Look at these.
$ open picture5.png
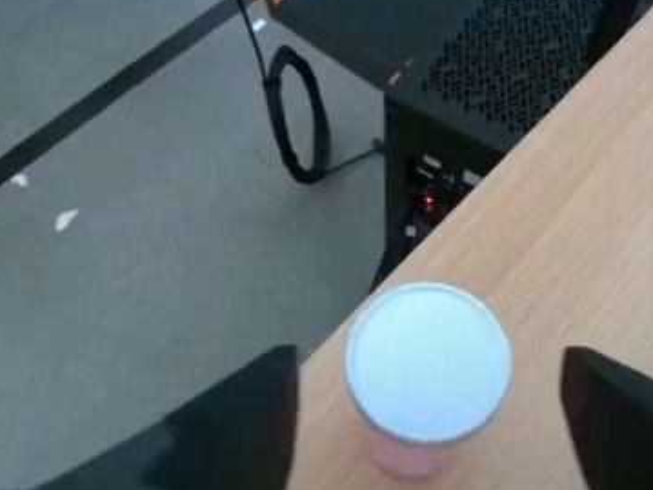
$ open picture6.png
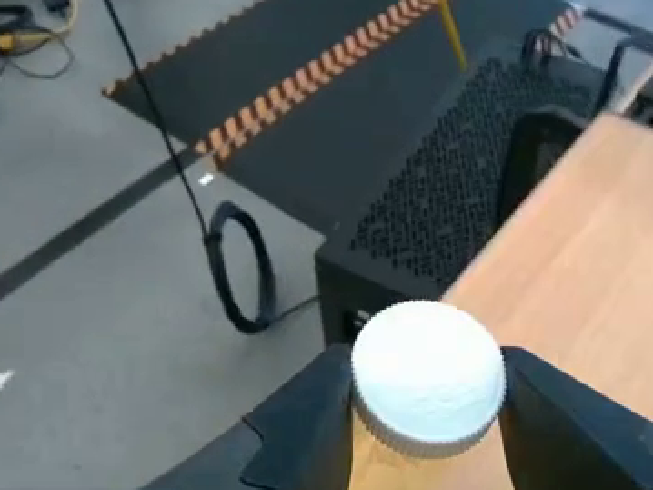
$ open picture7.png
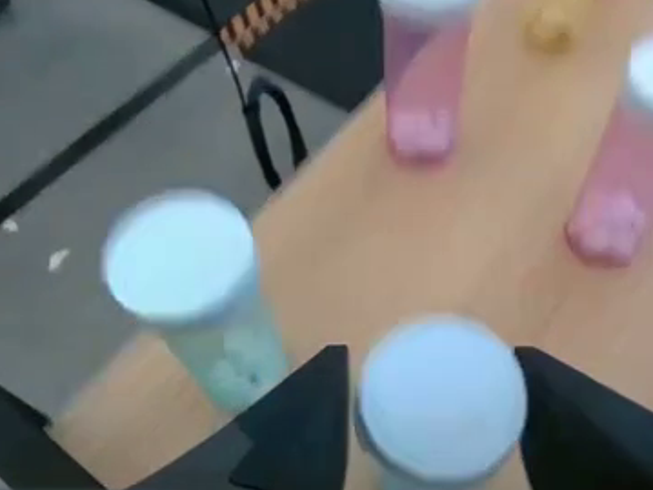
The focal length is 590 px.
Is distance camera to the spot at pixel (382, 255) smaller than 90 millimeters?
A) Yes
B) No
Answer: B) No
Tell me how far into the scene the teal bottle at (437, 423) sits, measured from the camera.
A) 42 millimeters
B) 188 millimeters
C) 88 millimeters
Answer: C) 88 millimeters
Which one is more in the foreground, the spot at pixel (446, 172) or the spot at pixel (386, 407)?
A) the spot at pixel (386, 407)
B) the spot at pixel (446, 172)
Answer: A) the spot at pixel (386, 407)
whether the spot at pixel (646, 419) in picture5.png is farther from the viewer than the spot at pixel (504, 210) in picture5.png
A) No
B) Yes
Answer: A) No
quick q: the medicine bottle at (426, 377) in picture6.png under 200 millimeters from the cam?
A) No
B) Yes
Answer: B) Yes
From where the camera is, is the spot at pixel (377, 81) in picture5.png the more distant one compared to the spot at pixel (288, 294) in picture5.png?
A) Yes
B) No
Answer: A) Yes
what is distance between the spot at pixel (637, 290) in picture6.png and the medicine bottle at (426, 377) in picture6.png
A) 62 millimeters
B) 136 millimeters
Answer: B) 136 millimeters
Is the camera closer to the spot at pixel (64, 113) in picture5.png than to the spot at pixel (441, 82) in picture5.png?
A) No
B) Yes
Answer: A) No
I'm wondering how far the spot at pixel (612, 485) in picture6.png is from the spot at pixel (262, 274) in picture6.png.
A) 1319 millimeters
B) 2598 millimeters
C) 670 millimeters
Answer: A) 1319 millimeters
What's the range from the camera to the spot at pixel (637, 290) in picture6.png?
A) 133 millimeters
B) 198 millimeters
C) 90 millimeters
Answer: B) 198 millimeters
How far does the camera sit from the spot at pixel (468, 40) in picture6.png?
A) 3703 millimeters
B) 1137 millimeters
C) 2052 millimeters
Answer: C) 2052 millimeters
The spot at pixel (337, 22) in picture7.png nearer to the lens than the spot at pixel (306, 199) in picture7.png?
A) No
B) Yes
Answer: A) No
